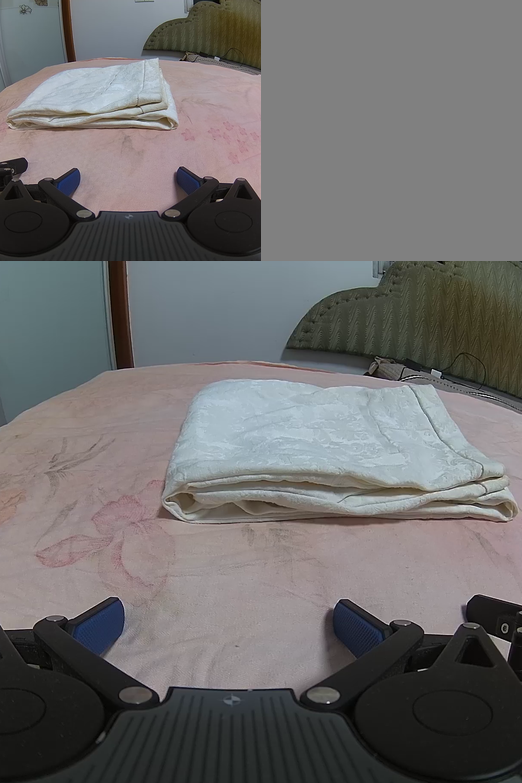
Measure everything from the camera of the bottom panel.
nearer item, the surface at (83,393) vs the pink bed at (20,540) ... pink bed at (20,540)
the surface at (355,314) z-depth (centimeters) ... 113.8
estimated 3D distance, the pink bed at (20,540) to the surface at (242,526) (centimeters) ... 14.7
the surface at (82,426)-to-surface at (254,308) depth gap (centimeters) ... 89.2
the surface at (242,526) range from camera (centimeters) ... 19.3
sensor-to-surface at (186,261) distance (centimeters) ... 106.7
